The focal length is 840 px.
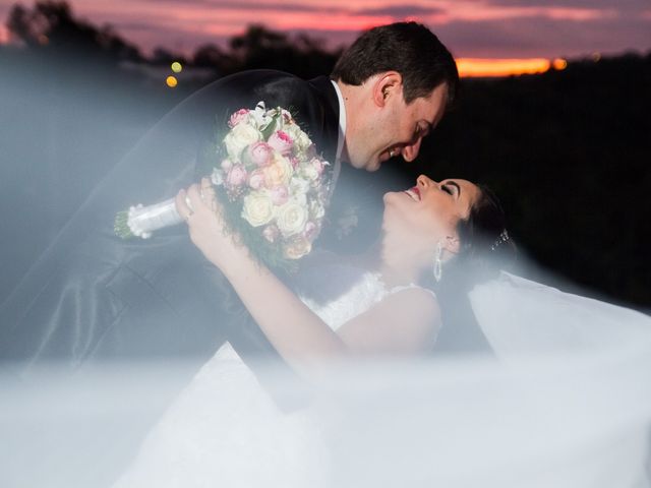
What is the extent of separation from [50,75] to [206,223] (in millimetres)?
6780

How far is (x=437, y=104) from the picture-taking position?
2883mm

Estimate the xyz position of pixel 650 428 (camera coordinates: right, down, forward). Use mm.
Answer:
(1060, 602, 2740)

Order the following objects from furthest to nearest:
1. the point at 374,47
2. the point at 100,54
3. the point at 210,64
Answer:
the point at 210,64 > the point at 100,54 > the point at 374,47

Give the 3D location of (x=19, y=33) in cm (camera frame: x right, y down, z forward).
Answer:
(-292, -201, 802)

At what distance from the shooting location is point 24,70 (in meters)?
7.96

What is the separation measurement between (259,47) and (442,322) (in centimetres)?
935

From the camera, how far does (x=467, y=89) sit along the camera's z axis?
12547 millimetres

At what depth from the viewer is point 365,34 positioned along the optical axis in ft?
9.37

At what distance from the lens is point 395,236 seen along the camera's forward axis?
3211 millimetres

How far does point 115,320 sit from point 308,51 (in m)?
9.11

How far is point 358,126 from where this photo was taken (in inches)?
111

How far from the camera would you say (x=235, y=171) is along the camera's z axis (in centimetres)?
217

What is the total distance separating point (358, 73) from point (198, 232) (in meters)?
0.94

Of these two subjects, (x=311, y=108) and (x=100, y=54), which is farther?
(x=100, y=54)

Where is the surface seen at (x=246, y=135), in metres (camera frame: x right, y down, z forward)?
(-0.21, -0.28, 2.20)

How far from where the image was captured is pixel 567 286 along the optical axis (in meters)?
9.38

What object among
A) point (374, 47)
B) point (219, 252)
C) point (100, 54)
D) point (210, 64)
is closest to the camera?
point (219, 252)

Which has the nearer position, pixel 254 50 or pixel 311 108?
pixel 311 108

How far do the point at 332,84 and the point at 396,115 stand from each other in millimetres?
239

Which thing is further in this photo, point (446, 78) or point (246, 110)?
point (446, 78)

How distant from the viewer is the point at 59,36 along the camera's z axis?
8.49m

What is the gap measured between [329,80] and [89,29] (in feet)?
23.1
